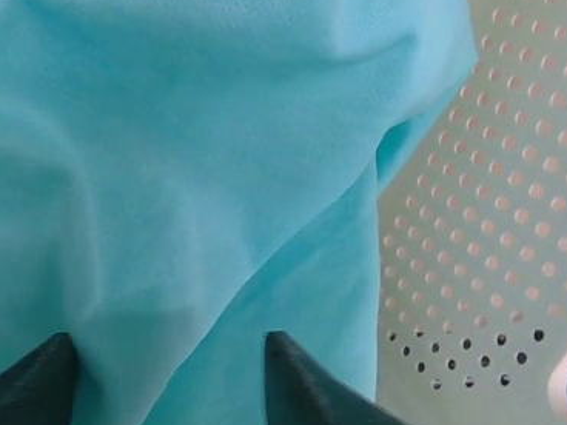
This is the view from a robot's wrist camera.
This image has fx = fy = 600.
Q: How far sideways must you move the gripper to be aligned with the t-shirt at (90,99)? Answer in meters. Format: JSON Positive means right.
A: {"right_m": -0.020}
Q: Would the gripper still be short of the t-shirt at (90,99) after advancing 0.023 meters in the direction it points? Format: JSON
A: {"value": true}
